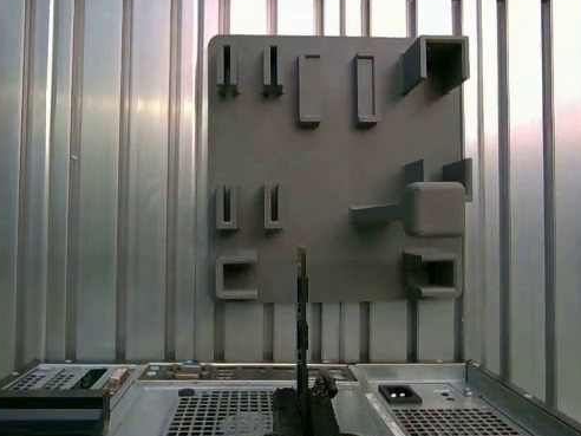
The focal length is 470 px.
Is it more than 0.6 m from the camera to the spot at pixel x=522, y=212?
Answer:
No.
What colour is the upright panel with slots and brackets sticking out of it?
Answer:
The panel is grey.
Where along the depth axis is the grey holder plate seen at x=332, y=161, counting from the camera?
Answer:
0.38 m.
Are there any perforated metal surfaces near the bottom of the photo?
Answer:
Yes, there are metal surfaces full of small holes near the bottom.
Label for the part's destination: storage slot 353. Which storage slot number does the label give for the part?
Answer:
Slot 353
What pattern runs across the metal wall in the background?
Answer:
Vertical ridges
